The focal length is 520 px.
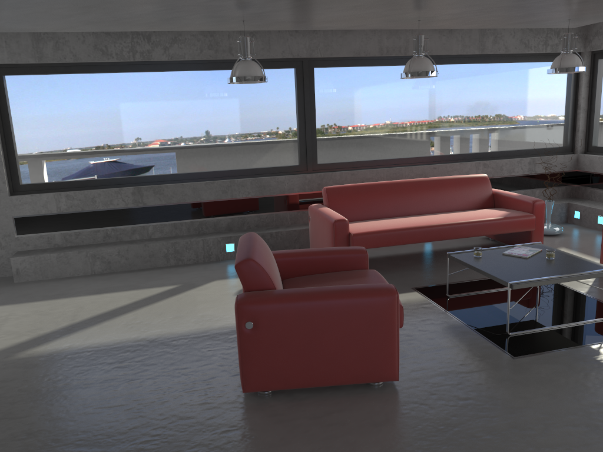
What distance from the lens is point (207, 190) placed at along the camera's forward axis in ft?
21.9

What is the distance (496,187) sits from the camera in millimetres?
7720

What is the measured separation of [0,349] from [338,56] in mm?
5017

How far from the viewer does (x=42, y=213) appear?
6.25 m

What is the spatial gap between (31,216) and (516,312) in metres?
5.43

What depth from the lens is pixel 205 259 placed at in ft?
21.4

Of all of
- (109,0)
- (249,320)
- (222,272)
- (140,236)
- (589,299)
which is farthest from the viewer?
(140,236)

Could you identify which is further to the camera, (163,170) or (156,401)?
(163,170)

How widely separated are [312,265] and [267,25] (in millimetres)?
2548

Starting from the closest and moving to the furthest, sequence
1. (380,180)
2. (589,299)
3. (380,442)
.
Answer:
(380,442) → (589,299) → (380,180)

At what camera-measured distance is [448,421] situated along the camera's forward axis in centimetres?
301

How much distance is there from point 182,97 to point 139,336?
10.9 feet

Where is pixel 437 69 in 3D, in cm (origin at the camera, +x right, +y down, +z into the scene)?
(190, -219, 729)

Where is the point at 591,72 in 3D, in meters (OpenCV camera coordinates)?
(4.28, -2.26, 7.70)

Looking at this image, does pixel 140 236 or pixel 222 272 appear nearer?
pixel 222 272

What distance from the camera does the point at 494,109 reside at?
7626 mm

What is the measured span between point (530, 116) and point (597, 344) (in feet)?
15.8

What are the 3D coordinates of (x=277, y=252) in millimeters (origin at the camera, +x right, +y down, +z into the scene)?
(-199, 213, 4248)

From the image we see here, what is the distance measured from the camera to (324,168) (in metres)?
7.11

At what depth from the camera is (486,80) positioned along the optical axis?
750 cm

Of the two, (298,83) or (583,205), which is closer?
(298,83)

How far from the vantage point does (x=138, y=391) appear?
3.51m

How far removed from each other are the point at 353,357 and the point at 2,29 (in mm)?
4281
